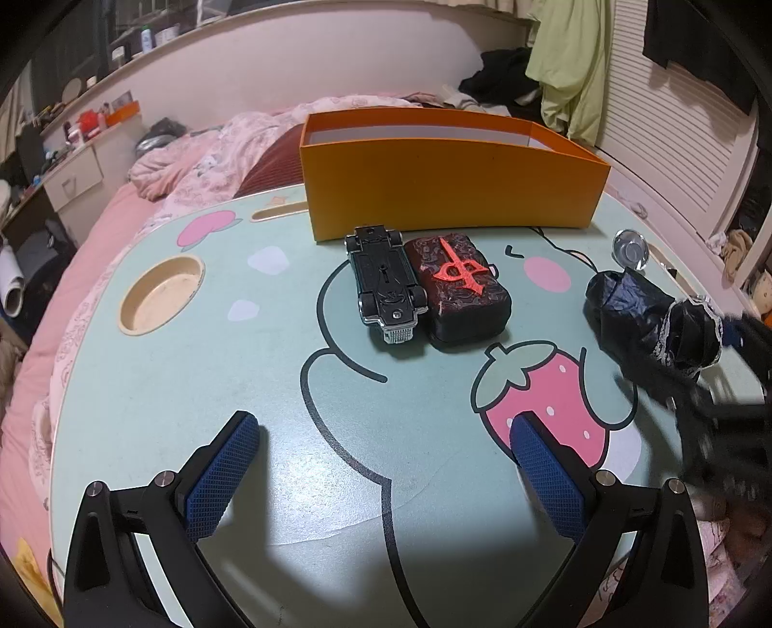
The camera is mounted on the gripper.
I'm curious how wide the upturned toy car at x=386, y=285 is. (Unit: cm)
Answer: roughly 2.7 centimetres
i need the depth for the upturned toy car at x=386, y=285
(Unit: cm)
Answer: roughly 12.9 centimetres
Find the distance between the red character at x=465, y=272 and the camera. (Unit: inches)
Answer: roughly 5.0 inches
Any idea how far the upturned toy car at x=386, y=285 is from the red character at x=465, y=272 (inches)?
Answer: roughly 1.4 inches
